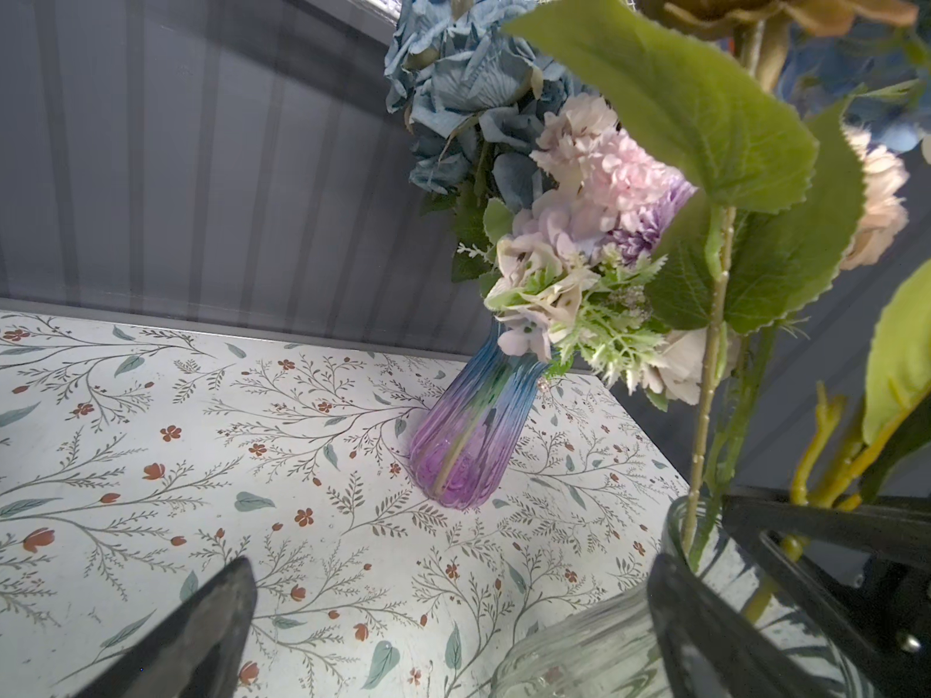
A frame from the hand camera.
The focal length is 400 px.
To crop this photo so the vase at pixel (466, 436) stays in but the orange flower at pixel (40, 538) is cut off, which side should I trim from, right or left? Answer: left
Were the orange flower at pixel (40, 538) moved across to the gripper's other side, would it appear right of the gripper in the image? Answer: yes
